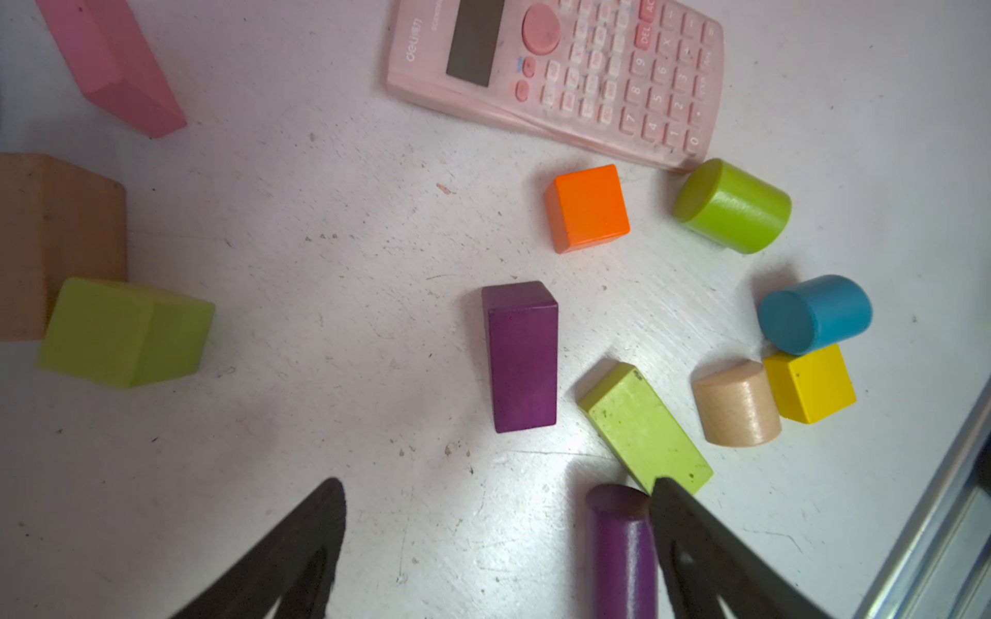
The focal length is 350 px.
Q: Is it a move to the right to line the TCP up with the purple cylinder?
A. No
B. Yes
A: B
Q: The gripper needs to line up with the lime bar at pixel column 646, row 426; what side-to-side move does that take?
A. 6.5 cm to the left
B. 6.5 cm to the right
A: B
Q: Give the lateral move that would center the gripper on the purple bar at pixel column 520, row 357.
A: 1.0 cm to the right
Q: How far should I advance the hand so its fingertips are level with the lime bar at pixel column 646, row 426?
A. 5.1 cm
B. 3.0 cm
A: A
